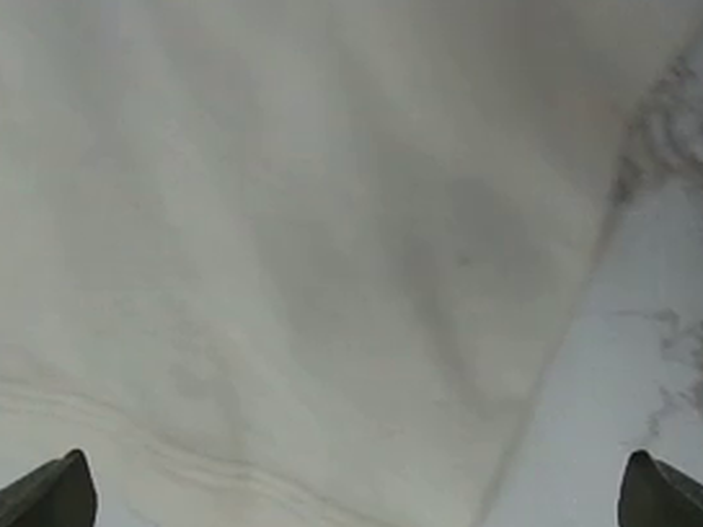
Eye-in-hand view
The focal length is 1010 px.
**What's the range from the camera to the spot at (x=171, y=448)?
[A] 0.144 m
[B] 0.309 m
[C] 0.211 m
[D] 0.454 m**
C

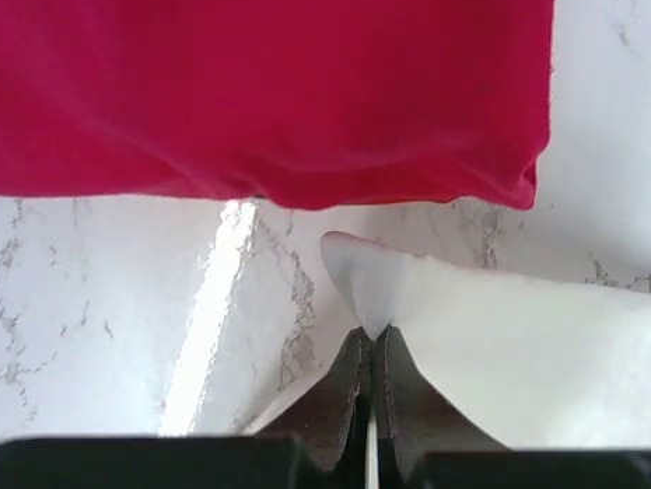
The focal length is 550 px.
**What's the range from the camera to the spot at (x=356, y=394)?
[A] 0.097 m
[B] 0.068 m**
A

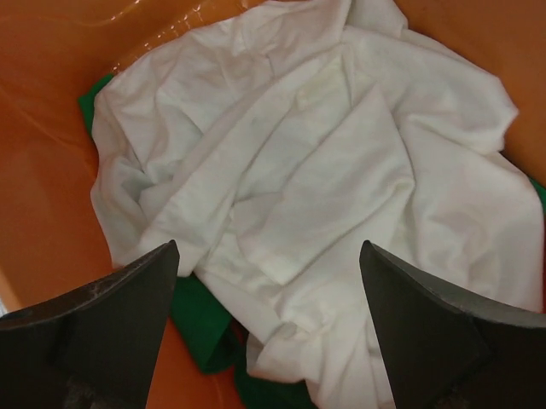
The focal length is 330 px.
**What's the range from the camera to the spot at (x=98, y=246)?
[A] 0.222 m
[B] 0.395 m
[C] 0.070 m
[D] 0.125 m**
A

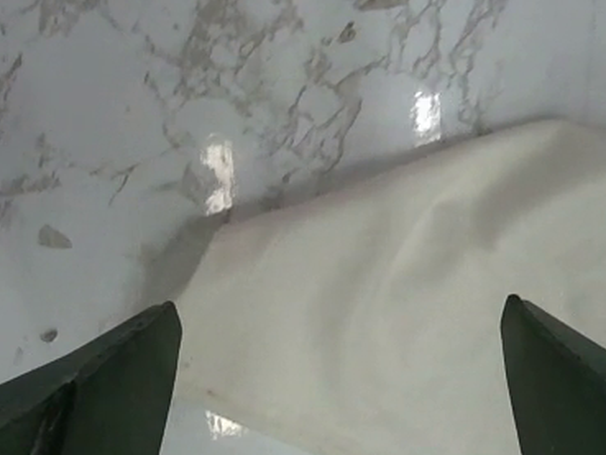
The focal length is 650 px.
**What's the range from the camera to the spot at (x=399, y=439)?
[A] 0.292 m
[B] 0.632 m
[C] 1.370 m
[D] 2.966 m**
A

